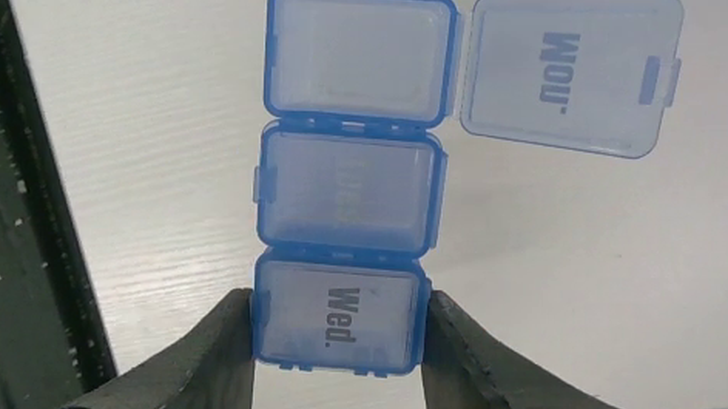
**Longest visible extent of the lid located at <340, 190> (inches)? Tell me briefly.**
1.6 in, roughly.

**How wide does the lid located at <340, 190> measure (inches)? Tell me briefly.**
1.0 in, roughly.

